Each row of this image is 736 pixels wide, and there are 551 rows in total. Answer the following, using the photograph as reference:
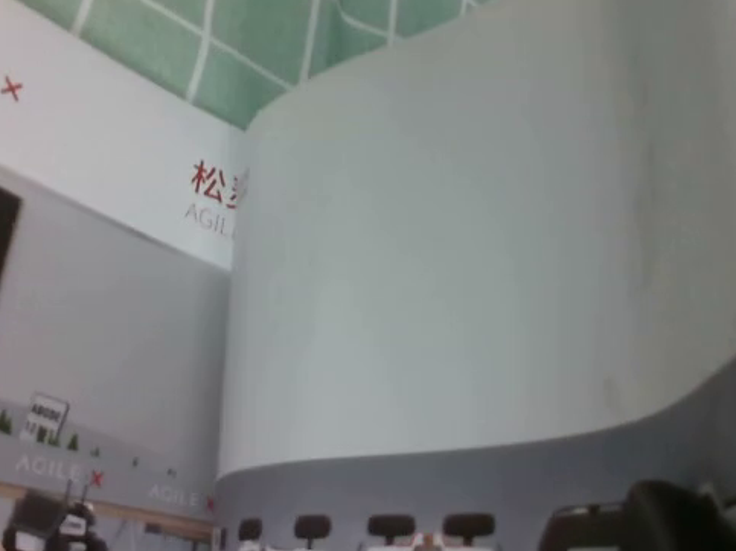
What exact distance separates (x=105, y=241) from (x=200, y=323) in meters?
0.041

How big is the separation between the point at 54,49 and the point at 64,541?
161 mm

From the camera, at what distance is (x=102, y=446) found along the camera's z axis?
267mm

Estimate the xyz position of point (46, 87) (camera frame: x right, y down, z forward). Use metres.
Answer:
(-0.105, -0.062, 0.300)

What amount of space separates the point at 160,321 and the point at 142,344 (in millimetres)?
11

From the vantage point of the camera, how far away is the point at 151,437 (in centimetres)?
27.8

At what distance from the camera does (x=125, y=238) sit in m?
0.298

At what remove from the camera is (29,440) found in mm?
254

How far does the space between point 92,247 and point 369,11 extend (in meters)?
0.198

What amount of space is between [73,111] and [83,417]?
104mm

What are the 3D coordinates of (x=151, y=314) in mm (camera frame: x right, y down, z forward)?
(-70, 13, 293)

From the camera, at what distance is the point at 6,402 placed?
25.4 centimetres

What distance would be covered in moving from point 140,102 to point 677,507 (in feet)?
0.859

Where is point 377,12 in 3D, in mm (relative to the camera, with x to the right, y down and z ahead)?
(4, -121, 429)

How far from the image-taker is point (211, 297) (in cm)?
30.9

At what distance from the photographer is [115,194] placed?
0.302 meters

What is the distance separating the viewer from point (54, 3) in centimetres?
31.5

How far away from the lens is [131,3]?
337 millimetres
